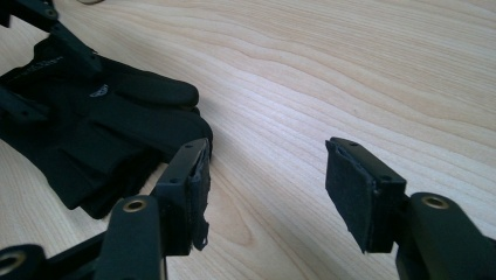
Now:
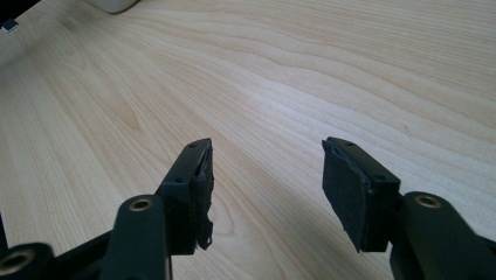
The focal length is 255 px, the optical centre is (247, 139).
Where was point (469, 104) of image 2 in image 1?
[404, 93]
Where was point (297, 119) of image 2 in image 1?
[265, 104]
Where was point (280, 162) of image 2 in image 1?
[249, 141]
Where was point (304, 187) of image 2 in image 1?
[270, 160]
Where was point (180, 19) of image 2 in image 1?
[157, 13]
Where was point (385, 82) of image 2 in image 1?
[340, 74]
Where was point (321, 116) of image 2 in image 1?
[286, 101]
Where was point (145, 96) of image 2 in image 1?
hidden
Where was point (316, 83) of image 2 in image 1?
[282, 74]
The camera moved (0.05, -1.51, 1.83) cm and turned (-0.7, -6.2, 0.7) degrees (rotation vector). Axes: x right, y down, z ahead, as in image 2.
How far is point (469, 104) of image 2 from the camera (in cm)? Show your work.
In image 1: (404, 93)
Lens distortion: small
With the camera's turn undone = (404, 93) rotated by (0.7, 6.2, -0.7) degrees = (445, 84)
Disparity in x = 445 - 469 = -24 px
Pixels from centre = 445 - 247 = 198 px
Depth = (focal length × move right - pixels from centre × move ahead) / disparity = (255 × 0.05 - 198 × 1.83) / (-24) = (12.75 - 362.34) / (-24) = -349.59 / (-24) = 14.6 cm
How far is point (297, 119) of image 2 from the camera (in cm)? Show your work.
In image 1: (265, 104)
Lens distortion: small
With the camera's turn undone = (265, 104) rotated by (0.7, 6.2, -0.7) degrees = (293, 100)
Disparity in y = 100 - 119 = -19 px
Pixels from centre = 100 - 139 = -39 px
Depth = (focal length × move down - pixels from centre × move ahead) / disparity = (255 × (-1.51) - (-39) × 1.83) / (-19) = (-385.05 - (-71.37)) / (-19) = -313.68 / (-19) = 16.5 cm
